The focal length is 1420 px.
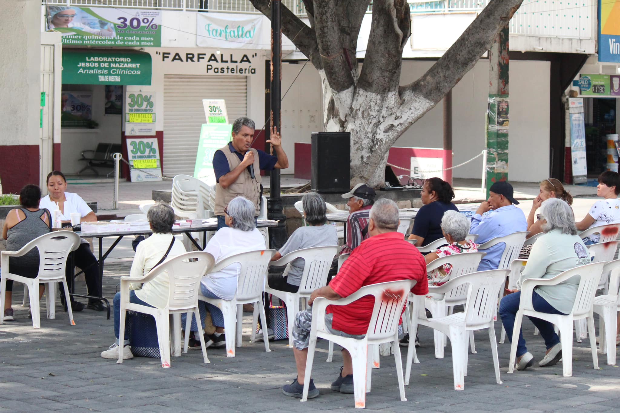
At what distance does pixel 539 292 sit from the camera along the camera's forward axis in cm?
1024

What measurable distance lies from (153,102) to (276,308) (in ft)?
84.3

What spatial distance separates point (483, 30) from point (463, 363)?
12879 millimetres

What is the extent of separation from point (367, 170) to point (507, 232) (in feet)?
37.0

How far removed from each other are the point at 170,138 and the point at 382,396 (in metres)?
29.8

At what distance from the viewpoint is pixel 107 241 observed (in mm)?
22607

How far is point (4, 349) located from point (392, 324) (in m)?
3.57

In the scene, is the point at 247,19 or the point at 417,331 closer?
the point at 417,331

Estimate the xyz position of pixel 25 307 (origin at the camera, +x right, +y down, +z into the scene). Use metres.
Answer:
(-2.80, 1.00, 13.94)

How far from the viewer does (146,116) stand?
122ft

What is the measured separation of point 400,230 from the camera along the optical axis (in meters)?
15.0

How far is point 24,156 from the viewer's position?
64.6 feet

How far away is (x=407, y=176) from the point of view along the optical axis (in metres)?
30.5

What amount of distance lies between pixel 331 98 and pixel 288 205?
316cm

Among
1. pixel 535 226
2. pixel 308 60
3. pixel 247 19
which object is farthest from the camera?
pixel 247 19

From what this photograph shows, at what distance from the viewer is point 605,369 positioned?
10421mm

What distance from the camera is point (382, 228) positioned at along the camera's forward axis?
8.89 m

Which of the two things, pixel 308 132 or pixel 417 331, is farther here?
pixel 308 132

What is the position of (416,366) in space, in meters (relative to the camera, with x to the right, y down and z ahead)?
(0.80, 1.20, 10.61)

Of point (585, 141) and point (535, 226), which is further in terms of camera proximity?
point (585, 141)

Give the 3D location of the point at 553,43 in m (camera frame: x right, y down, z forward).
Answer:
(5.70, -3.82, 33.28)

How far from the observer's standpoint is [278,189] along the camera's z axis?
55.2ft

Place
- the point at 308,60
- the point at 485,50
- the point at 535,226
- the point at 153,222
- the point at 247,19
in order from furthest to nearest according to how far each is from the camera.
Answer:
the point at 247,19
the point at 308,60
the point at 485,50
the point at 535,226
the point at 153,222
